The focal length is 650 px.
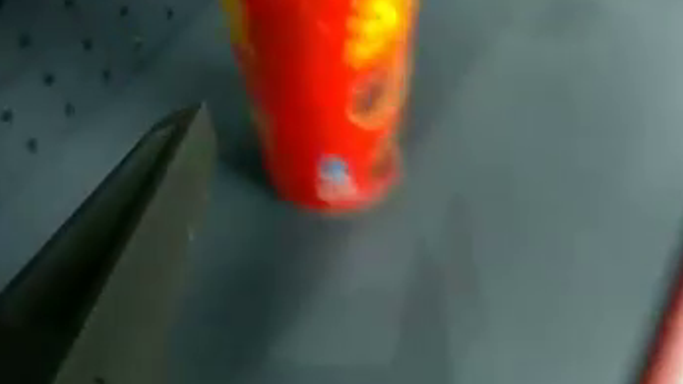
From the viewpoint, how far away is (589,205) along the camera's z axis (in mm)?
307

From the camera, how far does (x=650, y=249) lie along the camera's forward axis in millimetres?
293

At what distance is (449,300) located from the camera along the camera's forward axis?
0.956 ft

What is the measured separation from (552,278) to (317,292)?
0.107 metres

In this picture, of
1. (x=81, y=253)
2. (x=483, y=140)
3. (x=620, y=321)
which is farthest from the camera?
(x=483, y=140)

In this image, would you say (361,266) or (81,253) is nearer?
(81,253)

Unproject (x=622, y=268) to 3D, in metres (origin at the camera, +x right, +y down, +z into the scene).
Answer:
(0.130, 0.036, 0.289)

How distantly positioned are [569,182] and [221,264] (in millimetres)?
173

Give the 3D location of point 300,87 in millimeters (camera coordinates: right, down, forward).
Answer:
(-14, -37, 234)

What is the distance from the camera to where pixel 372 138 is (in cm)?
27.0

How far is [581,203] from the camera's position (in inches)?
12.11

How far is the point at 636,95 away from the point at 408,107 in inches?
4.94

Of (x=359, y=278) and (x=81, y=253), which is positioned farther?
(x=359, y=278)

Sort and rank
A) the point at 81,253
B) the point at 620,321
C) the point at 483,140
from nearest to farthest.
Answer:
the point at 81,253 < the point at 620,321 < the point at 483,140

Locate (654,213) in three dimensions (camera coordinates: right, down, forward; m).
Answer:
(0.152, 0.011, 0.301)

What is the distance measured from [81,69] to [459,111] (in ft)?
0.628

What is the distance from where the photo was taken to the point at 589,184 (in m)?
0.312

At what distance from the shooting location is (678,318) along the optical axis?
0.278 metres

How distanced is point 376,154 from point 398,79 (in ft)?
0.146

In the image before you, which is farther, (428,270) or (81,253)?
(428,270)

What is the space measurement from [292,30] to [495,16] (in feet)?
0.667

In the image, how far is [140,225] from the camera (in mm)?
95

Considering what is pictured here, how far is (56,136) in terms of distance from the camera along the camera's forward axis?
0.340 metres
